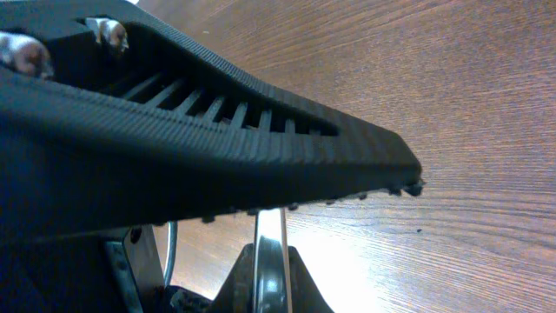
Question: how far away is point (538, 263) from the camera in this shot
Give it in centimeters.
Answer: 17.4 centimeters

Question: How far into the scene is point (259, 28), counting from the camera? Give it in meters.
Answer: 0.349 meters

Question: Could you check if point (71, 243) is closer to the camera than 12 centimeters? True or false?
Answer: true

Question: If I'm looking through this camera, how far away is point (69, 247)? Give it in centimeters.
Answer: 8.0 centimeters

